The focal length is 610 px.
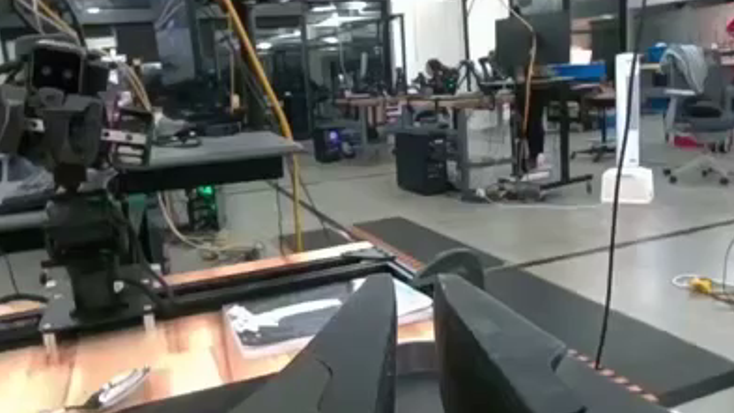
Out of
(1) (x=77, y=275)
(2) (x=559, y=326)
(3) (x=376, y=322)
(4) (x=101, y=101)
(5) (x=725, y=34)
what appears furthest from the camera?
(5) (x=725, y=34)

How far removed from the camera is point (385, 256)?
894 mm

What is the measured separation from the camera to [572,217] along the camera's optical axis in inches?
185.22

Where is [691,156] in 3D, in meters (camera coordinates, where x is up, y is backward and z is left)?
(0.488, -5.793, -3.137)

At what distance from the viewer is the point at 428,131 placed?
5670mm

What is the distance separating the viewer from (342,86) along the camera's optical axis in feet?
19.958

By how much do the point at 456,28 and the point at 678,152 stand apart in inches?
98.22

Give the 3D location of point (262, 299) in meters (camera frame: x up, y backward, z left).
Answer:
(-0.121, -0.787, 0.136)

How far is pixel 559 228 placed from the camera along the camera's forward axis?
174.63 inches

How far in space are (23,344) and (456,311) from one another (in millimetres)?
759

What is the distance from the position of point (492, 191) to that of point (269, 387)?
550.1 centimetres

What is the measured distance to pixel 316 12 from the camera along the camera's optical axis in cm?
592.1

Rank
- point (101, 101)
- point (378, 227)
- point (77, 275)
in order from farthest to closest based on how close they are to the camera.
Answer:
point (378, 227), point (77, 275), point (101, 101)

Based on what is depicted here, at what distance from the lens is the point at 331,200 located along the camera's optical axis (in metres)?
5.687

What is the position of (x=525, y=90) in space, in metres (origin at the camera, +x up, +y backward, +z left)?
(1.014, -5.256, -1.388)

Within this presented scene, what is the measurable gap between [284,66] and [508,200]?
2578 mm

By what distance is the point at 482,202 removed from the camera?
17.636 ft

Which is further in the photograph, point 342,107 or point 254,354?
point 342,107

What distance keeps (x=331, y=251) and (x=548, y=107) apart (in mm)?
5000

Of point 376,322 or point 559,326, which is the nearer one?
point 376,322

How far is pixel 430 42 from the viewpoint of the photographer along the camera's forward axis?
6053 millimetres

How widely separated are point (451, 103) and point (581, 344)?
3407 mm
